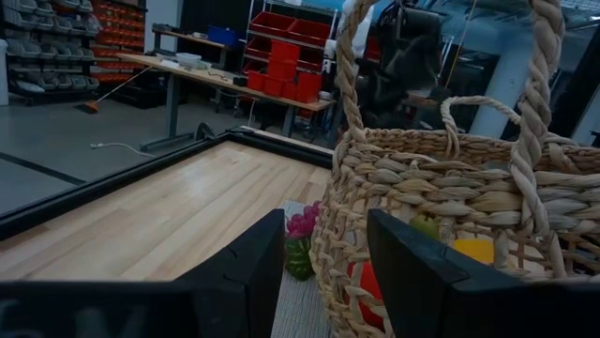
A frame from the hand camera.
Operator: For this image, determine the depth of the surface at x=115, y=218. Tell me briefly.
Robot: Somewhere near 40.1 centimeters.
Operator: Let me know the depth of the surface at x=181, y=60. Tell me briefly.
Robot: It's about 283.5 centimeters away.
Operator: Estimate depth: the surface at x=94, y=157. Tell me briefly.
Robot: Roughly 242.9 centimeters.
